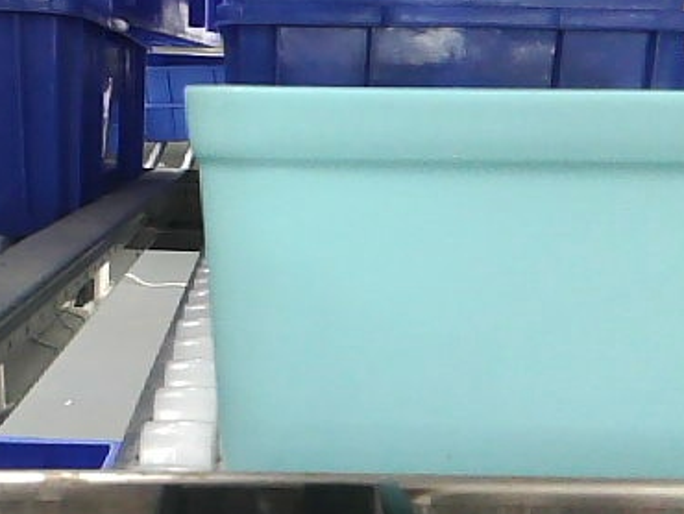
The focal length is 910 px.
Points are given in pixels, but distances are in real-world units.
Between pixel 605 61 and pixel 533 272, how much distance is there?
0.512 metres

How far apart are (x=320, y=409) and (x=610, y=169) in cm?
10.1

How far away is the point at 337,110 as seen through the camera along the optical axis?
0.233m

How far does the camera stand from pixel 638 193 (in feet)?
0.812

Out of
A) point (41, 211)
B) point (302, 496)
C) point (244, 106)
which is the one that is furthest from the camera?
point (41, 211)

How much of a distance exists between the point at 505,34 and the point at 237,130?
0.509m

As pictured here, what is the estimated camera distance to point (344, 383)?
25.9 cm

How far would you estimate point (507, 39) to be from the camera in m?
0.706

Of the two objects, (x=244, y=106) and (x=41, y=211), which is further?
(x=41, y=211)

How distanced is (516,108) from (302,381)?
3.68 inches

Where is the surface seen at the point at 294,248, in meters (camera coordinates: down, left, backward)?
(-0.002, 0.013, -0.246)

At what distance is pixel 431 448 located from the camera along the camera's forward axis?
26.5cm

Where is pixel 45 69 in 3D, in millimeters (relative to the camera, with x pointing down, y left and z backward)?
(-130, 205, -631)

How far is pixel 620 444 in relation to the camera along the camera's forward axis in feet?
0.873

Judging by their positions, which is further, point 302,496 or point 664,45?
point 664,45

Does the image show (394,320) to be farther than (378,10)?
No

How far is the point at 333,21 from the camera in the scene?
0.690m

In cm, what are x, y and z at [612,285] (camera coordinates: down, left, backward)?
(0.8, -7.2, -25.3)

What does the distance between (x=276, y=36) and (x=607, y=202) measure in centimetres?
48.5

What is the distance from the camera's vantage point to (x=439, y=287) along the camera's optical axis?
0.251 meters

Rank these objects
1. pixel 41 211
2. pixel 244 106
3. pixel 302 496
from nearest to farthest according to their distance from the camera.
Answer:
pixel 302 496 → pixel 244 106 → pixel 41 211

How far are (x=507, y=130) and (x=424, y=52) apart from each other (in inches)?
19.12

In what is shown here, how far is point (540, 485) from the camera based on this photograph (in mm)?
234
